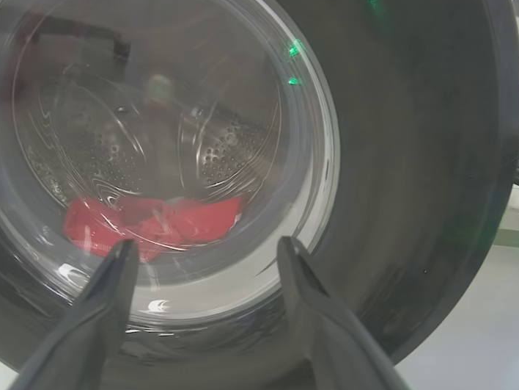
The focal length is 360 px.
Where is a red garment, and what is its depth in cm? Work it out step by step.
Location: (163, 225)
Edge pixels: (64, 229), (229, 229)
Apparent span = 229 - 64 = 165 px
Physical span ≈ 18.5 cm
Depth = focal length · physical span / apparent span = 360 · 18.5 / 165 = 40.4 cm
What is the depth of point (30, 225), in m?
0.365
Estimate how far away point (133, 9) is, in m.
0.299
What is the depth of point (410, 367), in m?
0.757
